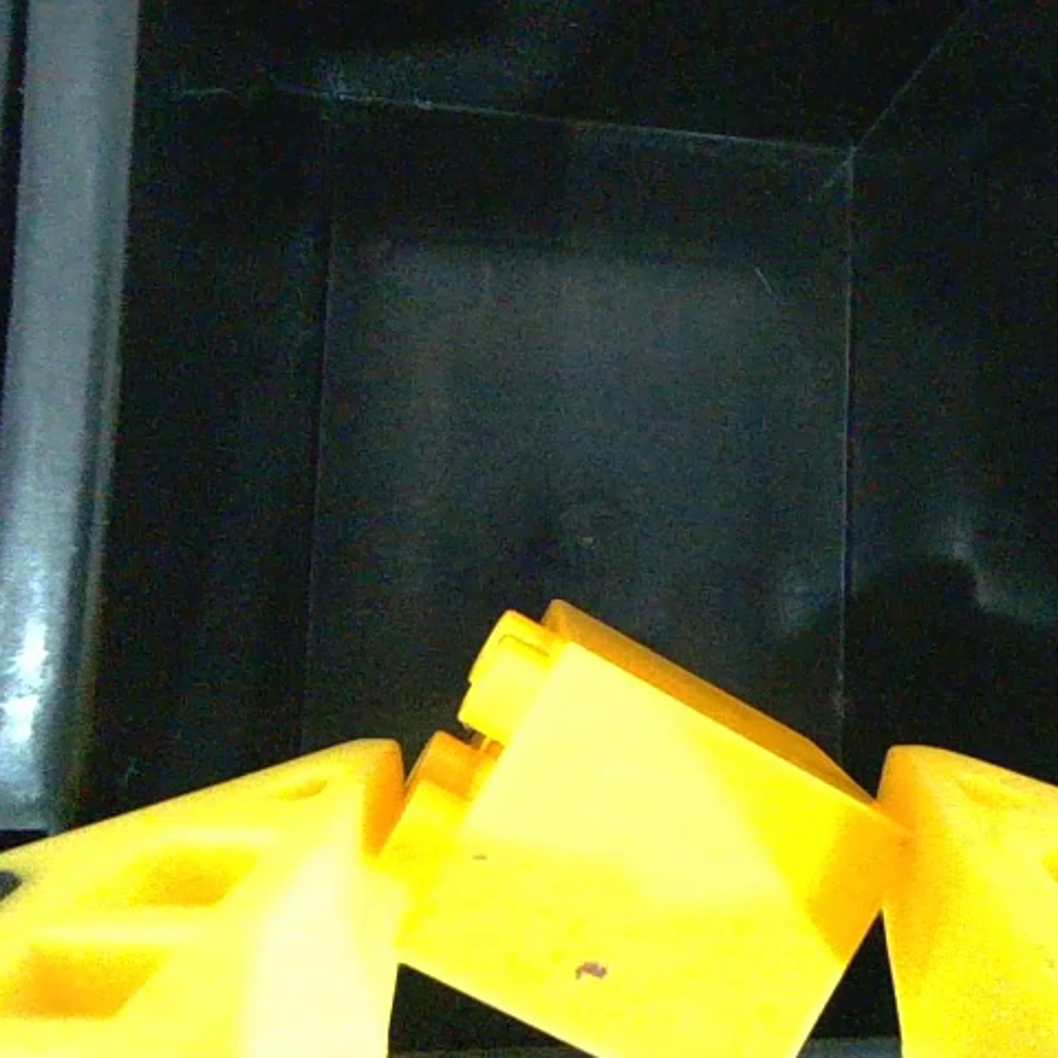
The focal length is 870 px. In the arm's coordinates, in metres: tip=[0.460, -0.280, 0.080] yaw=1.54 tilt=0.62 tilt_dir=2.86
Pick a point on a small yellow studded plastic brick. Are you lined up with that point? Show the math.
Small yellow studded plastic brick: at (662, 904)
Going straight down, the gripper lands at: (644, 794)
Offset right in the image ≈ -0.001 m
Offset up in the image ≈ -0.007 m
Image right, in the arm's axes = (cos(yaw), sin(yaw)) = (cos(1.54), sin(1.54)) = (0.031, 1.000)
Image up, in the arm's axes = (-sin(yaw), cos(yaw)) = (-1.000, 0.031)
Move = offset right × image right + offset up × image up = -0.001 × (0.031, 1.000) + (-0.007) × (-1.000, 0.031) = (0.007, -0.001) m
Goal = tip + move = (0.460, -0.280) + (0.007, -0.001) = (0.467, -0.281) m
Distance to move = √(0.007² + (-0.001)²) = 0.007 m
Lined up (within 0.02 m)? 0.007 < 0.02, so yes
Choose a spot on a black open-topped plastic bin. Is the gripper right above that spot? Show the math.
Black open-topped plastic bin: at (598, 441)
Going straight down, the gripper lands at: (644, 794)
Offset right in the image ≈ 0.001 m
Offset up in the image ≈ 0.050 m
Image right, in the arm's axes = (cos(yaw), sin(yaw)) = (cos(1.54), sin(1.54)) = (0.031, 1.000)
Image up, in the arm's axes = (-sin(yaw), cos(yaw)) = (-1.000, 0.031)
Move = offset right × image right + offset up × image up = 0.001 × (0.031, 1.000) + 0.050 × (-1.000, 0.031) = (-0.050, 0.003) m
Goal = tip + move = (0.460, -0.280) + (-0.050, 0.003) = (0.410, -0.277) m
Distance to move = √((-0.050)² + 0.003²) = 0.050 m
Lined up (within 0.02 m)? 0.050 ≥ 0.02, so no
